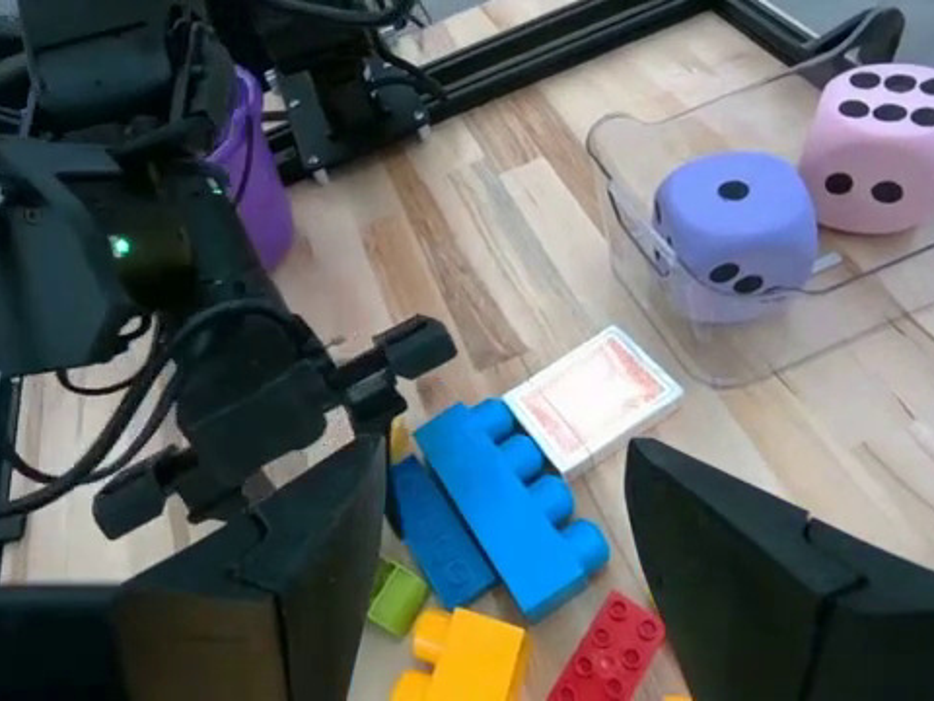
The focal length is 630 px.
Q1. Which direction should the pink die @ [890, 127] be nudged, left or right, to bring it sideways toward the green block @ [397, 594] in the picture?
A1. left

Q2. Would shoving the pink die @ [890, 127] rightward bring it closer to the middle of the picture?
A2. no

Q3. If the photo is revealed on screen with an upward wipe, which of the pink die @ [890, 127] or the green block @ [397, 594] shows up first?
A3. the green block

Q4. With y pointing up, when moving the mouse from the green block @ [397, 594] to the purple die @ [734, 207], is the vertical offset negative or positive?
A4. positive

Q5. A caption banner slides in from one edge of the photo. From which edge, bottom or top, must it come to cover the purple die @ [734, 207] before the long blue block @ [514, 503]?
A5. top

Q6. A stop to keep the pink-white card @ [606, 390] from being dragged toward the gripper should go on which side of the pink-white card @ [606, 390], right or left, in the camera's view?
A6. left

